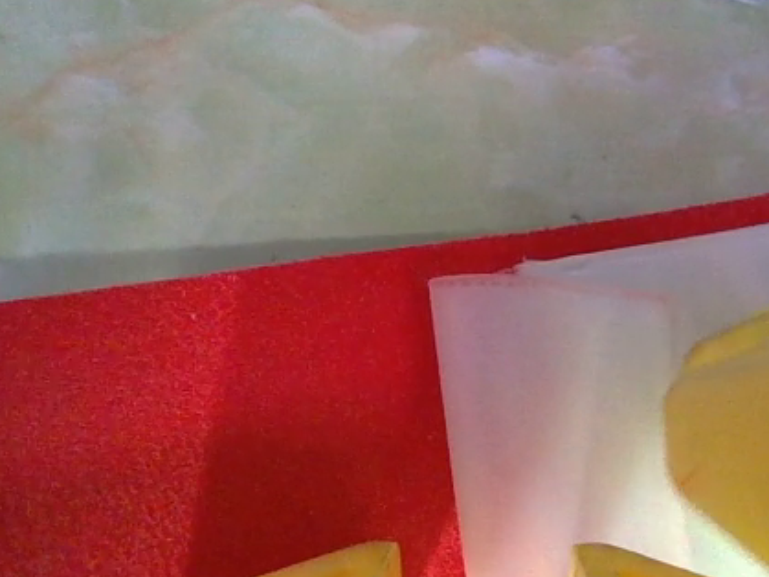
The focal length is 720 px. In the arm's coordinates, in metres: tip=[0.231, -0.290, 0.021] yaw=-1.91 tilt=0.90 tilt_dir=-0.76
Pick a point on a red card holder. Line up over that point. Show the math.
Red card holder: at (166, 421)
Where the gripper would land: (458, 534)
Gap right in the image: about -0.040 m
Gap up in the image: about 0.012 m
Image right, in the arm's axes = (cos(yaw), sin(yaw)) = (cos(-1.91), sin(-1.91)) = (-0.333, -0.943)
Image up, in the arm's axes = (-sin(yaw), cos(yaw)) = (0.943, -0.333)
Move = gap right * image right + gap up * image up = -0.040 * (-0.333, -0.943) + 0.012 * (0.943, -0.333) = (0.025, 0.034) m
Goal = tip + move = (0.231, -0.290) + (0.025, 0.034) = (0.256, -0.256) m
Length of the move = sqrt(0.025^2 + 0.034^2) = 0.042 m
Already lined up (within 0.02 m)? 0.042 >= 0.02, so no
